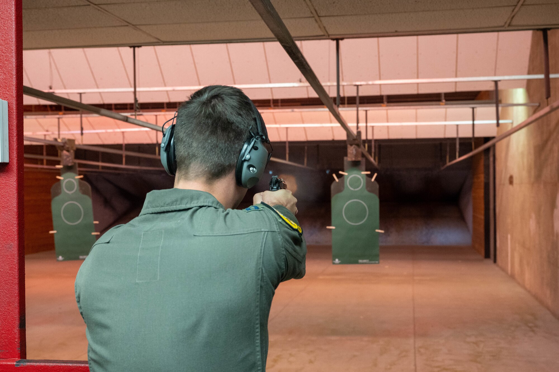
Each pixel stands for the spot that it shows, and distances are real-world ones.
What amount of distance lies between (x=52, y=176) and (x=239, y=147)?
1346 centimetres

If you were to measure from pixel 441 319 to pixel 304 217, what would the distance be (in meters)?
9.38

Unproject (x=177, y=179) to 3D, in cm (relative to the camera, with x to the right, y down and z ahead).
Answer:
(-21, -1, 96)

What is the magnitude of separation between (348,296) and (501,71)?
368 cm

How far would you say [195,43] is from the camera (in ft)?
11.0

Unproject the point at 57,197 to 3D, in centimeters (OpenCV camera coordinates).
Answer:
(-390, 20, 819)

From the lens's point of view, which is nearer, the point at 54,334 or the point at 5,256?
the point at 5,256

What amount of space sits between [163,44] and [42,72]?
4.91m

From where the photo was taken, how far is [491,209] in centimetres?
981

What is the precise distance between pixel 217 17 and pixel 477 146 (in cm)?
981

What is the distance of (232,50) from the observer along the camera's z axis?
679 centimetres

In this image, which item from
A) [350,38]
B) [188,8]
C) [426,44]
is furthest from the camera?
[426,44]

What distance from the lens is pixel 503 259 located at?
28.7 ft

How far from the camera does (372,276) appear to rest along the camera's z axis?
26.9 feet

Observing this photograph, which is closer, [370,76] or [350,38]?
[350,38]

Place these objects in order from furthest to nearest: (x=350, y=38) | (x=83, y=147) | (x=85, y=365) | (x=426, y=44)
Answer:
(x=83, y=147)
(x=426, y=44)
(x=350, y=38)
(x=85, y=365)

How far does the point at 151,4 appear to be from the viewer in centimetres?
257

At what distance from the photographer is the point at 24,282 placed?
1.30 m

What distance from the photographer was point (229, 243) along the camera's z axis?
830 millimetres

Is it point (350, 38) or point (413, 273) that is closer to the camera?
point (350, 38)

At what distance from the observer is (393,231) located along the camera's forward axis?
13352mm

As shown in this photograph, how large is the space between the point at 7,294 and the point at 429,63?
19.9ft

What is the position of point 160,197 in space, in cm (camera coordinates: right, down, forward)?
(-23, 2, 91)
